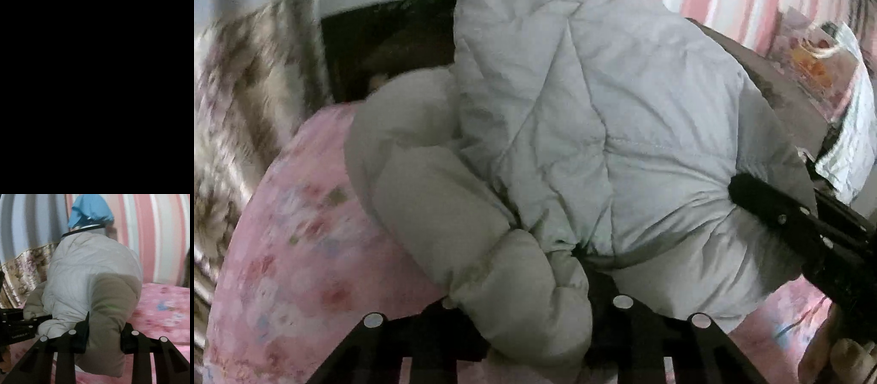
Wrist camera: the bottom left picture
The range from the camera to the blue cloth at (90, 215) is 529 mm.
A straight line from the floral curtain at (24, 267) to the spot at pixel (36, 269) would be 100 mm long.
Going straight from the spot at pixel (84, 348) to the blue cloth at (90, 215) covers 723 mm.
Seen from the camera, the floral curtain at (24, 267) lies at a depth of 519 mm.
